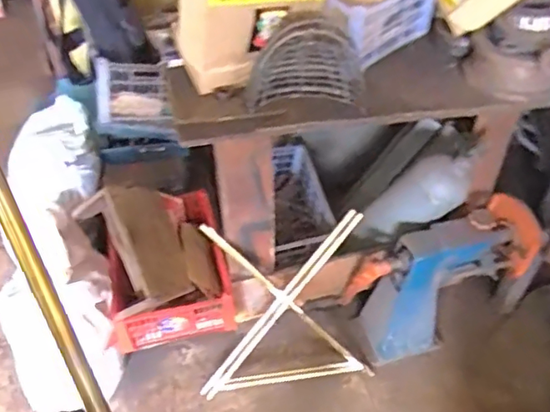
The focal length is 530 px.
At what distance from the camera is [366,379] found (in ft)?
4.702

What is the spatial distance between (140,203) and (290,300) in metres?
0.457

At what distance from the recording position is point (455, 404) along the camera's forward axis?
4.569 feet

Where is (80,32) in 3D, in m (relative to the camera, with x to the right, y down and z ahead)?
(-0.554, -0.493, 1.495)

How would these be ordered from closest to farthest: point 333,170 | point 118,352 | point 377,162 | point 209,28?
point 209,28 < point 118,352 < point 377,162 < point 333,170

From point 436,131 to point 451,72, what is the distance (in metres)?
0.213

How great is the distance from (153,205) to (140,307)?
270mm

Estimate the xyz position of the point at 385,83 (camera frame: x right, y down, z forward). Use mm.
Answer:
(261, -290, 1252)

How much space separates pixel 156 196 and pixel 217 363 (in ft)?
1.594

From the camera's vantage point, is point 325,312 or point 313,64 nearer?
point 313,64

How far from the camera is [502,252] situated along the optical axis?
1363mm

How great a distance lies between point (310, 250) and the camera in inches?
57.70

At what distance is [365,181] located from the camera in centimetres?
174.7

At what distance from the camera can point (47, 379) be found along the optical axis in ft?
4.303

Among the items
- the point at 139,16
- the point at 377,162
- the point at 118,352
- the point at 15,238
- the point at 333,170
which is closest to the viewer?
the point at 15,238

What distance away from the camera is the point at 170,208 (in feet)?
4.507

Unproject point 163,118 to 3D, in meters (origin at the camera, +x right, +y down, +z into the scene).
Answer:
(-0.316, -0.248, 1.482)

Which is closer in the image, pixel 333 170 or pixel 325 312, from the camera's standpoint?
pixel 325 312

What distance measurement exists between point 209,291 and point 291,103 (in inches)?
20.64

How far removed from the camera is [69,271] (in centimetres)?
118.6

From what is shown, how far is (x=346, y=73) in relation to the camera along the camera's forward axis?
1.140 m

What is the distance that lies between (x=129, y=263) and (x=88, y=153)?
37.3 cm

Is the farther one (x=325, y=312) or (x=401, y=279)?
(x=325, y=312)
